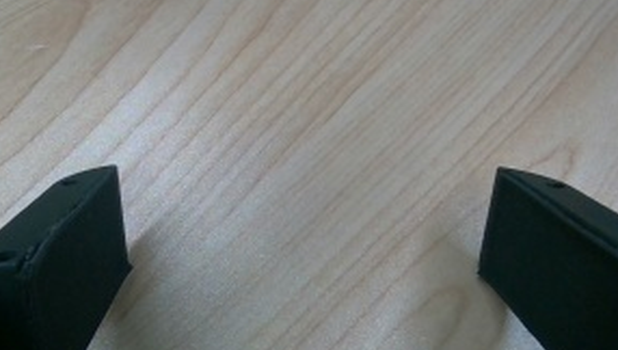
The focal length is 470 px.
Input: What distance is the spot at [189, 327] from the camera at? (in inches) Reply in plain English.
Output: From the viewpoint of this photo, the spot at [189, 327] is 3.7 in away.
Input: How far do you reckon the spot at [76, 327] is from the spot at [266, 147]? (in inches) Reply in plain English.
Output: The segment joining the spot at [76, 327] and the spot at [266, 147] has a length of 2.4 in.
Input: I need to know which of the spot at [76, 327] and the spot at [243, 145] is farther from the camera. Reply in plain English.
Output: Out of the spot at [76, 327] and the spot at [243, 145], the one further from the camera is the spot at [243, 145].
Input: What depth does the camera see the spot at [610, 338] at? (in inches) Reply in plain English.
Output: Measured from the camera, the spot at [610, 338] is 2.5 in away.
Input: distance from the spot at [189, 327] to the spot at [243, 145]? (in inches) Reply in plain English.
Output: The distance of the spot at [189, 327] from the spot at [243, 145] is about 1.8 in.
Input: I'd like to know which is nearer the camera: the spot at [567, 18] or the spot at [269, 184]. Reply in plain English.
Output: In the comparison between the spot at [567, 18] and the spot at [269, 184], the closer to the camera is the spot at [269, 184].
